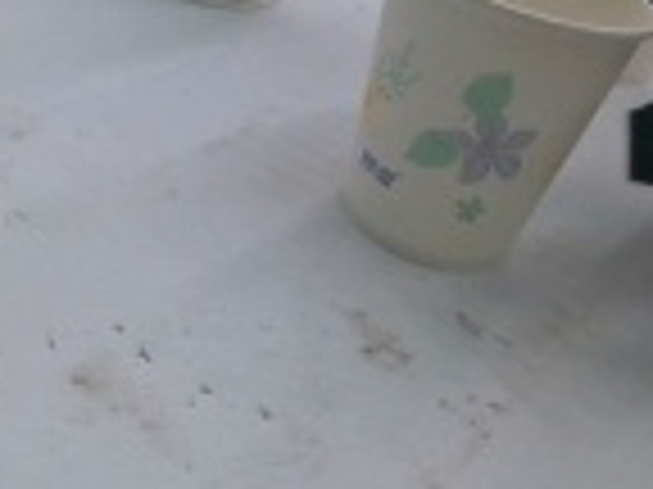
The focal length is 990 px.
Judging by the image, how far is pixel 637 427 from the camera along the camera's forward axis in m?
0.253

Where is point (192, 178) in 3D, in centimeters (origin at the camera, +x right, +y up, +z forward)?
(-4.0, 1.9, 28.8)

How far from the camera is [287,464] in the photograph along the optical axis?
0.680 ft

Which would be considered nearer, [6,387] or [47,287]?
[6,387]

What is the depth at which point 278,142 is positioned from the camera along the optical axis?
32.0 cm

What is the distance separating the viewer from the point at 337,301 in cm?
25.9

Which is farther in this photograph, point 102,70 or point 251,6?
point 251,6

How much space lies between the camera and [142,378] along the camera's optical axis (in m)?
0.215

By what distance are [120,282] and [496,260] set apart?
118mm

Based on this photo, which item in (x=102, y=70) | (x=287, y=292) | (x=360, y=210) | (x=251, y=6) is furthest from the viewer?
(x=251, y=6)

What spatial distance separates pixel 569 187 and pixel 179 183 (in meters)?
0.148

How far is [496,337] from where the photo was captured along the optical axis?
268 millimetres

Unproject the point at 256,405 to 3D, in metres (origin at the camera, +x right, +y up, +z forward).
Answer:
(-0.016, -0.035, 0.218)

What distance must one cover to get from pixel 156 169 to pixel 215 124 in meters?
0.039

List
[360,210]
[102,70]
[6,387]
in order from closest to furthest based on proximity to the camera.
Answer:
1. [6,387]
2. [360,210]
3. [102,70]

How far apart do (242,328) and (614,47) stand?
0.116 m

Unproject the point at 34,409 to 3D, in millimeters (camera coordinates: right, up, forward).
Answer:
(-60, -34, 198)

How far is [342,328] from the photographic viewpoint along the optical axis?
0.819 ft

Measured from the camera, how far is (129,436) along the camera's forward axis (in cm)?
20.0

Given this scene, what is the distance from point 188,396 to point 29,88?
13.6cm

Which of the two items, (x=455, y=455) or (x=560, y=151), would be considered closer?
(x=455, y=455)

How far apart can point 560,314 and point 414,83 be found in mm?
79

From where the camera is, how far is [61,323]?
22.1 centimetres
